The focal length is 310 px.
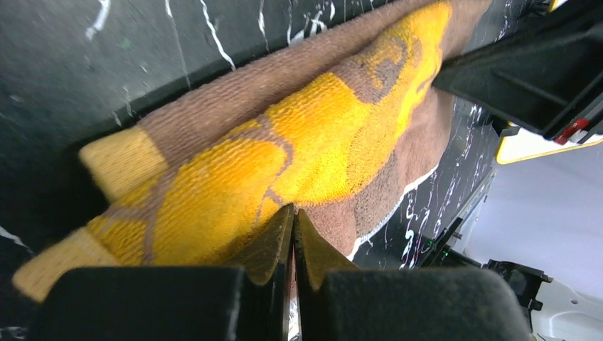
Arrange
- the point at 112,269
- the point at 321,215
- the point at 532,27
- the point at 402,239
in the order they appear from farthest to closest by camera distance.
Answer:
the point at 402,239, the point at 532,27, the point at 321,215, the point at 112,269

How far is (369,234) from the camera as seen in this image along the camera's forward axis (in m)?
0.20

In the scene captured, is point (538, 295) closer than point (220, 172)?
No

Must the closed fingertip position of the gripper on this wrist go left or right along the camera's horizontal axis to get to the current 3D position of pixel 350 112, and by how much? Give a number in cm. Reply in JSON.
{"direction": "right", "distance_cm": 2.4}

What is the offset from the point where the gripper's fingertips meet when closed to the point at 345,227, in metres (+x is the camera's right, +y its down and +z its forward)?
(0.030, 0.013, 0.028)

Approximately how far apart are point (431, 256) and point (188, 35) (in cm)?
50.2

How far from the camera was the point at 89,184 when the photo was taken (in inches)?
3.35

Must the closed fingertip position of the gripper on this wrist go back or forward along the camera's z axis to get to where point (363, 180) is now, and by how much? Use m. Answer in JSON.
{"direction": "forward", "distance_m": 0.026}

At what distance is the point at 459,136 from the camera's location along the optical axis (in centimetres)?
35.5

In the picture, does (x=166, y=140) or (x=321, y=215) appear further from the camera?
(x=321, y=215)

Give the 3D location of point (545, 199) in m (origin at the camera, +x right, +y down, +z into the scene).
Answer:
(0.512, 0.053, 0.622)

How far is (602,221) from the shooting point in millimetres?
573

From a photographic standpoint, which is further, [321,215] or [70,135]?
[321,215]

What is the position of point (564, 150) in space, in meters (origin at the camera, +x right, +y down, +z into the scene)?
(0.446, -0.039, 0.505)

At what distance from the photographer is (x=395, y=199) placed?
212mm

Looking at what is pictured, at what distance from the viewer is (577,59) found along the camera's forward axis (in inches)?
7.13

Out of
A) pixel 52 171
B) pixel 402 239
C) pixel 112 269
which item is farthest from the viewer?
pixel 402 239

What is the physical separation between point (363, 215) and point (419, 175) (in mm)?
76

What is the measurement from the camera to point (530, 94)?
0.655 ft

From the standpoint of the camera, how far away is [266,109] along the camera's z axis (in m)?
0.11

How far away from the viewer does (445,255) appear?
505 mm

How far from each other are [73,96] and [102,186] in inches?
0.96

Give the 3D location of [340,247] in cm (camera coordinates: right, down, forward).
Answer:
(2.6, 4.3, 17.9)

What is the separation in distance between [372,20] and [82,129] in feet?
0.41

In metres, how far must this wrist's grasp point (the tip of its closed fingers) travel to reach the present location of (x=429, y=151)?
0.14

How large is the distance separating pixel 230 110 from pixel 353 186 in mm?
90

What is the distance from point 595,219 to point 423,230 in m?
0.45
